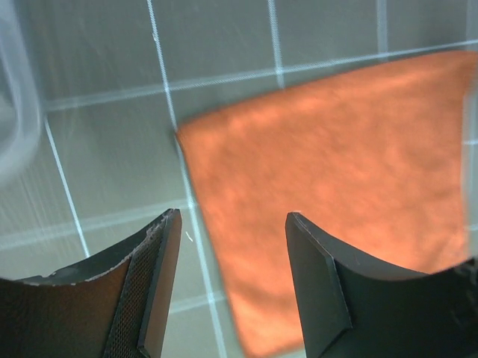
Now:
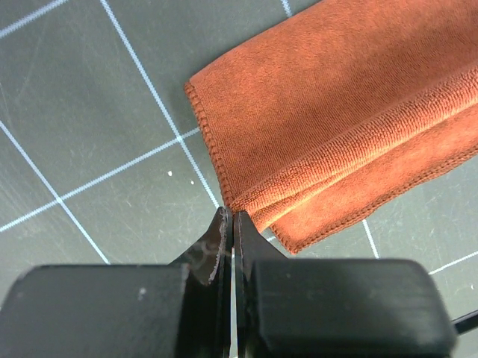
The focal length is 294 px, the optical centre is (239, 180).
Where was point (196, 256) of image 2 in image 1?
on the gripper
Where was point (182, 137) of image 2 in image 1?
[192, 203]
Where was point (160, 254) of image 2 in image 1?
hidden
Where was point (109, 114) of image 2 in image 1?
[144, 174]
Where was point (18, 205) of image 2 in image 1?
[41, 224]
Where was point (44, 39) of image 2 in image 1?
[117, 112]
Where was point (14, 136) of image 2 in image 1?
[63, 171]
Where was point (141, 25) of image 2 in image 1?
[189, 122]
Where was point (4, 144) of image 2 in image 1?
[52, 175]
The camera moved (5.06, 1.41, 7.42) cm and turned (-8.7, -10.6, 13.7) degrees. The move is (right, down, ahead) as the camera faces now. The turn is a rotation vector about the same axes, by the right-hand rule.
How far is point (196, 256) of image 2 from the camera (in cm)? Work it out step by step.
Match in image 1: it moves with the camera, so can't triangulate
Depth by eye ~ 8.6 cm
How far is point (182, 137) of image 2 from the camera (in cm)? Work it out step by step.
Match in image 1: (192, 203)
Lens distortion: small
With the camera's turn undone = (192, 203) rotated by (8.7, 10.6, -13.7) degrees = (248, 162)
Shift in x = 248 - 182 = 66 px
Pixels from centre = 248 - 239 = 9 px
Depth = (focal length * move right - pixels from centre * move ahead) / shift = (294 * 5.06 - 9 * 7.42) / 66 = (1487.64 - 66.78) / 66 = 1420.86 / 66 = 21.5 cm
